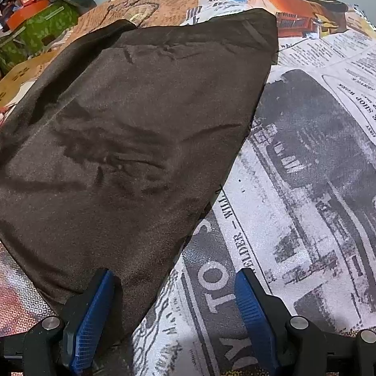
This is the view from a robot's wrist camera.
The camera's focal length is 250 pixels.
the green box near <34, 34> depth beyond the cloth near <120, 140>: 88.7 centimetres
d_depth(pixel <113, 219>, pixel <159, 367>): 4.5 centimetres
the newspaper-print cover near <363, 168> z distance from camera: 12.1 centimetres
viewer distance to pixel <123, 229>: 12.8 centimetres
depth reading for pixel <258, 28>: 20.9 centimetres
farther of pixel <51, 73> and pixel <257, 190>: Pixel <51, 73>
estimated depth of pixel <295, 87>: 16.1 centimetres
